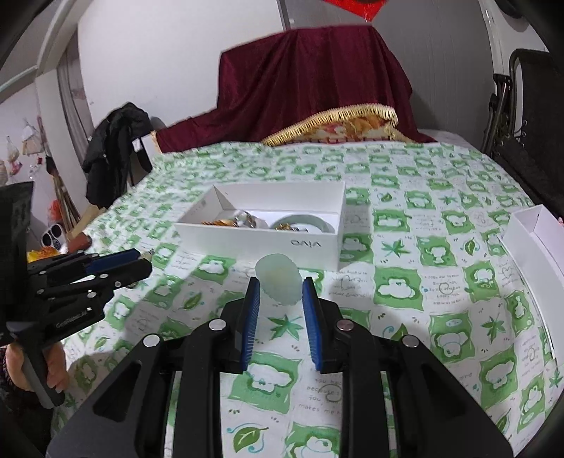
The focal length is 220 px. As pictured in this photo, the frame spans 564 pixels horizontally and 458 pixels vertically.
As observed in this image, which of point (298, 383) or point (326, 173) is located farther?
point (326, 173)

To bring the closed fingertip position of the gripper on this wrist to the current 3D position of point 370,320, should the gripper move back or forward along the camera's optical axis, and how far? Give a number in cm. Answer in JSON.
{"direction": "forward", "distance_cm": 2.0}

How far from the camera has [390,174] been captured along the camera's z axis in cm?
31.5

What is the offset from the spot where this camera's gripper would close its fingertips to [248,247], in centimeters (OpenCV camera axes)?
(-3.3, -2.0, 8.5)

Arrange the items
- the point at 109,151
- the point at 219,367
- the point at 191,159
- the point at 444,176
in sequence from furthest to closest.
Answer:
the point at 109,151 → the point at 191,159 → the point at 444,176 → the point at 219,367

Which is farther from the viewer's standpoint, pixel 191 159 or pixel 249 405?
pixel 191 159

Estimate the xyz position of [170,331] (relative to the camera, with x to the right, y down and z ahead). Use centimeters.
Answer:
(-10.4, 9.5, 17.0)

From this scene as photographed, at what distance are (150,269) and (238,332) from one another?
0.138 metres

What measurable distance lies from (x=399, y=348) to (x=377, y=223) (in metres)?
0.192

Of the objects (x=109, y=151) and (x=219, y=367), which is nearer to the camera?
(x=219, y=367)

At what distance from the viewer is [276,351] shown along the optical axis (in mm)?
146

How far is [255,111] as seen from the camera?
18.76 inches

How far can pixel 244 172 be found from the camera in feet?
1.405

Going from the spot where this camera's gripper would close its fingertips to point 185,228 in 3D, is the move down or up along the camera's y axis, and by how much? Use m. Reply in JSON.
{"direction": "up", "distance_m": 0.039}

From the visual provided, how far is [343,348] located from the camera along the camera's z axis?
7.0 cm

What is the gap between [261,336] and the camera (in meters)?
0.158

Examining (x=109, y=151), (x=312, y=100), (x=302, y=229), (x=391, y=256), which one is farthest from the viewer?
(x=109, y=151)

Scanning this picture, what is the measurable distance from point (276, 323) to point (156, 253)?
20.3 centimetres

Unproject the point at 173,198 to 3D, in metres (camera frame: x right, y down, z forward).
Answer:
(-0.217, -0.066, 0.398)

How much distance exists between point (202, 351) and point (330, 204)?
0.747 feet

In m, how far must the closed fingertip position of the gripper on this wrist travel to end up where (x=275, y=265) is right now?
0.017

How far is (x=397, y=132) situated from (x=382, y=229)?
0.349 meters

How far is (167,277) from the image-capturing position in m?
0.228

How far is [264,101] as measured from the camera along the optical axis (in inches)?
18.15

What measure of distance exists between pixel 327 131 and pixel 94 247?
1.919 feet

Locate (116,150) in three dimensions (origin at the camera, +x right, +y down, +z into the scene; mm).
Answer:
(-810, -397, 791)

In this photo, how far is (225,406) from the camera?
0.369 feet
